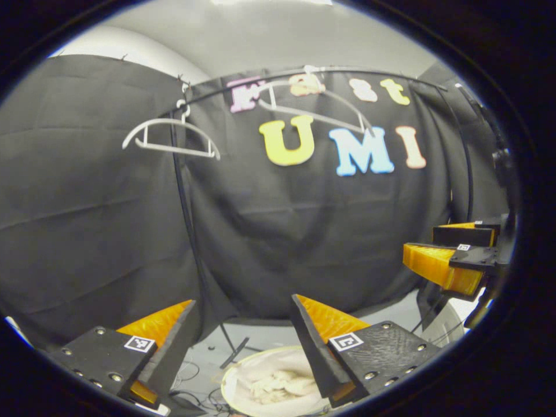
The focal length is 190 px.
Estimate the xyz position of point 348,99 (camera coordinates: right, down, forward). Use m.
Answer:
(0.490, -0.769, 0.925)

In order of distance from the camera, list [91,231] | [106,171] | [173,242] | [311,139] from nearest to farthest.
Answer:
[91,231]
[106,171]
[173,242]
[311,139]

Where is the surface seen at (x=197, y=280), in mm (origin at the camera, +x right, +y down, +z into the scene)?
(-472, 507, 974)

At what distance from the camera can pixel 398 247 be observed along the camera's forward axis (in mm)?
955

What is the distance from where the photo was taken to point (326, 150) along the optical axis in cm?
99.8

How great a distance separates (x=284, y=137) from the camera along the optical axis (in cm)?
102.4

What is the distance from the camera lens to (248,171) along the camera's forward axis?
3.358 feet

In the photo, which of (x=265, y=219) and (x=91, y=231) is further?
(x=265, y=219)

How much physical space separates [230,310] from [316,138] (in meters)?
1.430

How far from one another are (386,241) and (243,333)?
1137mm

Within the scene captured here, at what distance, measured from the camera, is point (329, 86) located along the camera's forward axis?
952 mm

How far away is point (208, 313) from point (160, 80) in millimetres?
1992

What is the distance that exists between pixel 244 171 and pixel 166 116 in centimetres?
59.1

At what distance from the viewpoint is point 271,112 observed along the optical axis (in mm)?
1041

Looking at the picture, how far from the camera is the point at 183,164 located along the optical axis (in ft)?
3.314

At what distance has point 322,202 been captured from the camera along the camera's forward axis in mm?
1005

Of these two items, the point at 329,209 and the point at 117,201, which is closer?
the point at 117,201

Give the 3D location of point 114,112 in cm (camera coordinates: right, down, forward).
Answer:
(-80.3, -59.6, 54.3)

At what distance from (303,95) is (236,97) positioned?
467mm

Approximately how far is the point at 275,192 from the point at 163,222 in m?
0.640

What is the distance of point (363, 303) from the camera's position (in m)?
1.033

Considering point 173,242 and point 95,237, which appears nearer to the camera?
point 95,237

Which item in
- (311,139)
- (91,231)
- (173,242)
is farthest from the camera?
(311,139)
